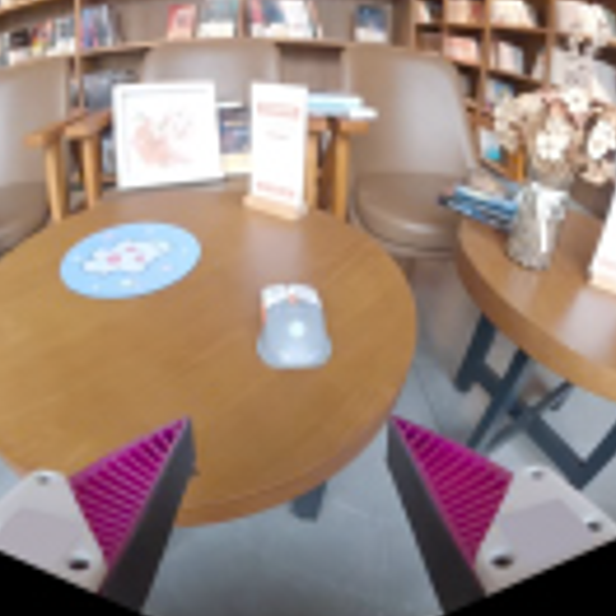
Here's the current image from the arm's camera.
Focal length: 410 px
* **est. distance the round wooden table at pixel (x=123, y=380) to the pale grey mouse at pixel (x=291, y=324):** 17.2 centimetres
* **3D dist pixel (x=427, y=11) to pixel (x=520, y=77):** 202.6 centimetres
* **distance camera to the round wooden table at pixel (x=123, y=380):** 36.0 centimetres
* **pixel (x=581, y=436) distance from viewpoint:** 91.0 centimetres
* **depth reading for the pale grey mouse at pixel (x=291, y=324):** 38.9 centimetres
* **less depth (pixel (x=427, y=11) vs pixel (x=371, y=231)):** Pixel (x=371, y=231)
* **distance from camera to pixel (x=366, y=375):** 39.6 centimetres
